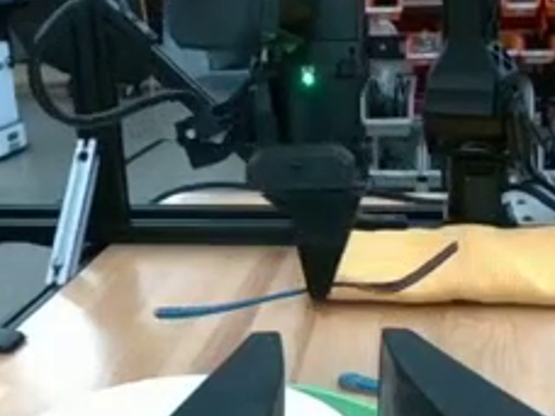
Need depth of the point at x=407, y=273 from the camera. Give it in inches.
24.3
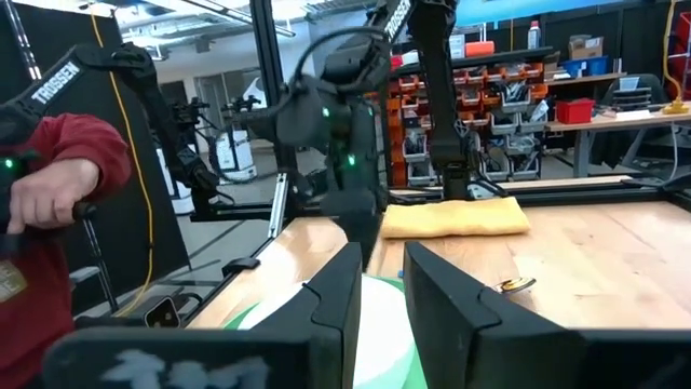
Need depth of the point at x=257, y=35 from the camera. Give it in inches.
27.5
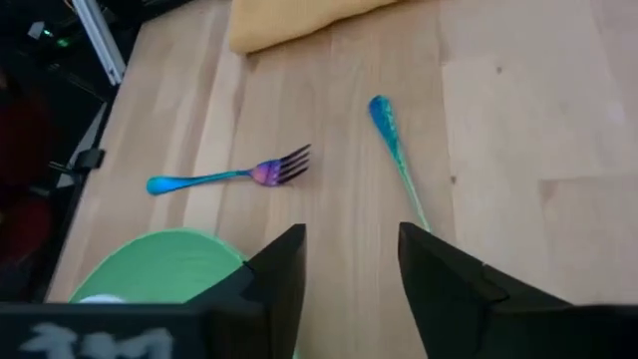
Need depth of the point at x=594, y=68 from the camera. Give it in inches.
7.6
